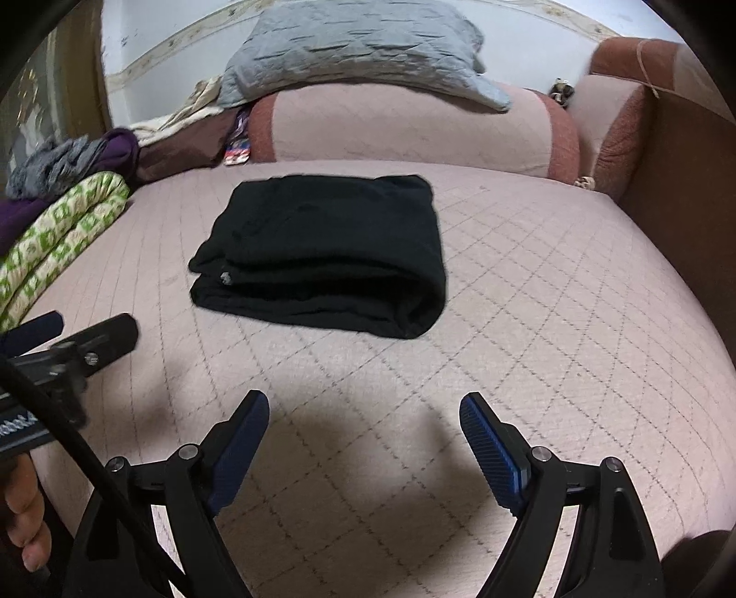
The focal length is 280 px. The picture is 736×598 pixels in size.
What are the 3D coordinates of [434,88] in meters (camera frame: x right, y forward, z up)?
(0.144, 0.423, 0.468)

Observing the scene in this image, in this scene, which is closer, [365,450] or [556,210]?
[365,450]

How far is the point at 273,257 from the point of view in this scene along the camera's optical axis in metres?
0.163

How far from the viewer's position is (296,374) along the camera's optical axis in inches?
6.59

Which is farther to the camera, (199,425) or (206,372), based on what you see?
(206,372)

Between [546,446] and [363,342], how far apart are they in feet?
0.433

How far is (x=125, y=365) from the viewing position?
0.166 meters

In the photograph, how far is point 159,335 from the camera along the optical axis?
0.623ft

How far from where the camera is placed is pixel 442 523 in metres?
0.102

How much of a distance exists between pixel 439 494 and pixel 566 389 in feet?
0.351

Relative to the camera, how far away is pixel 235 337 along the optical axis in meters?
0.189

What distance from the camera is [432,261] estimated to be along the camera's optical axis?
158 mm

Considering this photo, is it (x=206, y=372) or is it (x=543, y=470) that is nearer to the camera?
(x=543, y=470)

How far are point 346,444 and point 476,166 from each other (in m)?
0.589

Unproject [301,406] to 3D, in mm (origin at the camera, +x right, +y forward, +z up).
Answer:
(-35, 151, -50)

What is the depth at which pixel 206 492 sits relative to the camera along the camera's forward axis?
57mm

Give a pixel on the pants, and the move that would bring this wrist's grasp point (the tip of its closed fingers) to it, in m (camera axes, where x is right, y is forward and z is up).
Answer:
(321, 257), offset (-0.025, 0.029, 0.071)

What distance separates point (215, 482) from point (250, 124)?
74.7 cm
